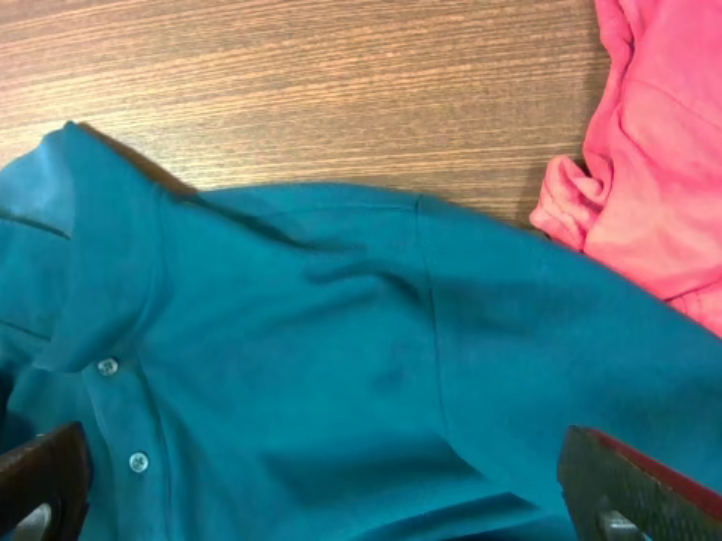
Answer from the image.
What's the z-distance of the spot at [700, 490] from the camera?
6.8 centimetres
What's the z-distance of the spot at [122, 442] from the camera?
27.9 centimetres
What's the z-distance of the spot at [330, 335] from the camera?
25.9 centimetres
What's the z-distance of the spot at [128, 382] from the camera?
28.4 centimetres
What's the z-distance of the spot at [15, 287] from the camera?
30.2 centimetres
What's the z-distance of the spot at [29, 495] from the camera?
7.2 centimetres
